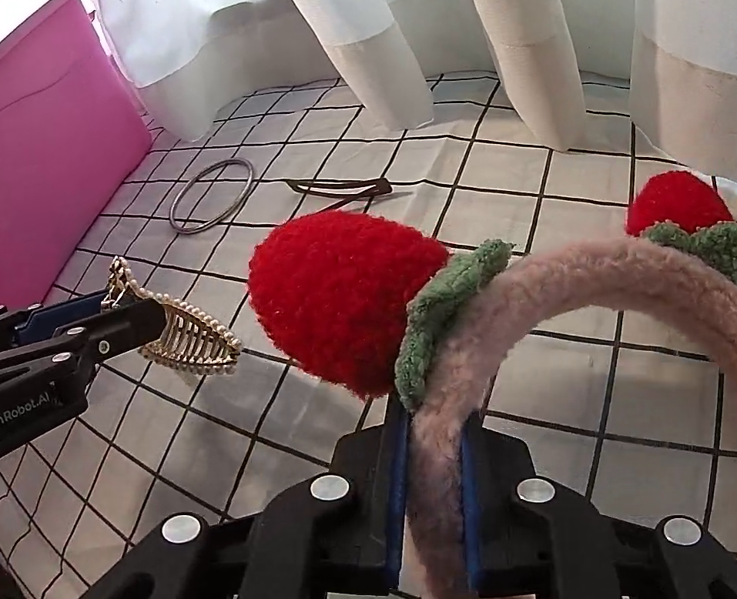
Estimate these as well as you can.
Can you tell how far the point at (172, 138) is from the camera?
413 millimetres

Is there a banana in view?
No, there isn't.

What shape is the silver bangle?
It is a thin round ring.

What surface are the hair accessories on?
They are on a white cloth with a black grid pattern.

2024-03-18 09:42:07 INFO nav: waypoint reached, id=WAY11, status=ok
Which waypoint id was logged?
The logged waypoint id was WAY11.

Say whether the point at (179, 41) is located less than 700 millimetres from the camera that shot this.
yes

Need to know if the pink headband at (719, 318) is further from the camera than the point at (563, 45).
no

